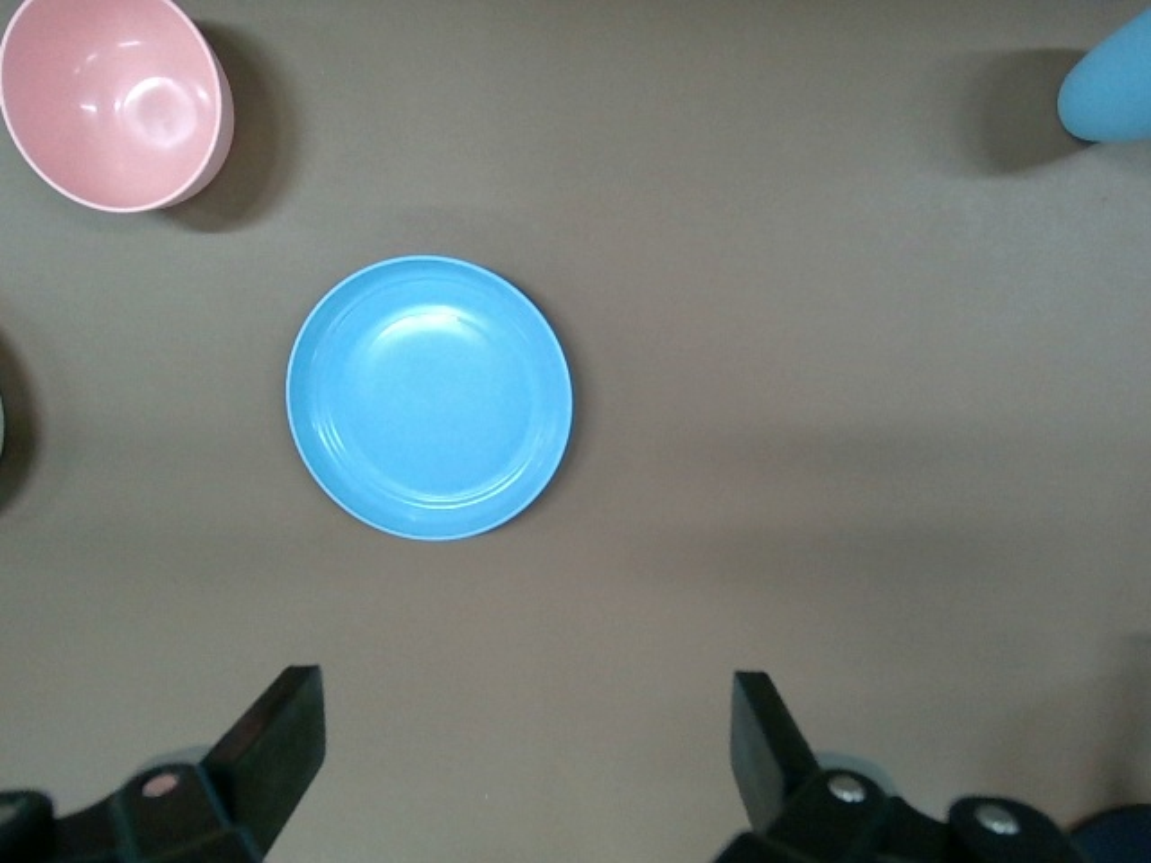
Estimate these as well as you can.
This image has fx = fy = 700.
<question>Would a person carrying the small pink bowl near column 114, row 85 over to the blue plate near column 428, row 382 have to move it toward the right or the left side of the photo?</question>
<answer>right</answer>
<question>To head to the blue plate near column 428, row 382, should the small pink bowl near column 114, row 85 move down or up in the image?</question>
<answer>down</answer>
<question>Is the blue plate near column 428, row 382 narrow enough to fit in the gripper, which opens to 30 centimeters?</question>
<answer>yes</answer>
